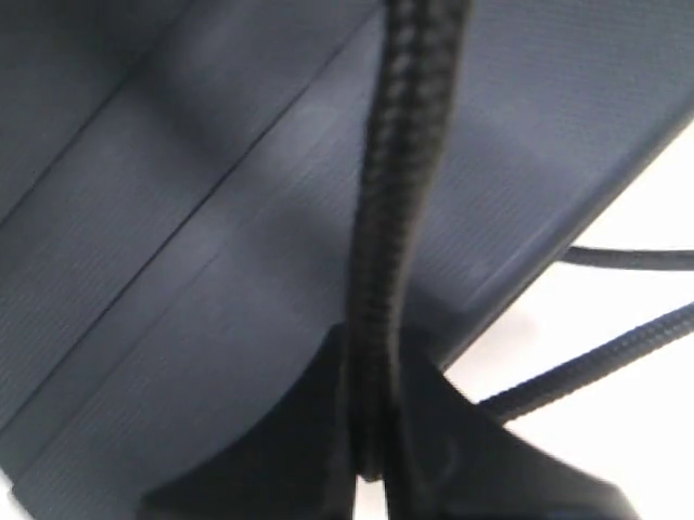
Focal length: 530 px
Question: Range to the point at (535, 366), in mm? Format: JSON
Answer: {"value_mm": 187}

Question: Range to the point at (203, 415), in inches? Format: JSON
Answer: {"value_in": 5.8}

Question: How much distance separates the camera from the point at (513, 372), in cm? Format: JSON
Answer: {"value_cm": 18.8}

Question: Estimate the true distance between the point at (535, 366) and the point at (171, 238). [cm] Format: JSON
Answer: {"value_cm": 12.8}

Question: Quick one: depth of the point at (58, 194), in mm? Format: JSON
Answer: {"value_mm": 152}

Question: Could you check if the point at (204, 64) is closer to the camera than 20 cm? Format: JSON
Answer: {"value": true}

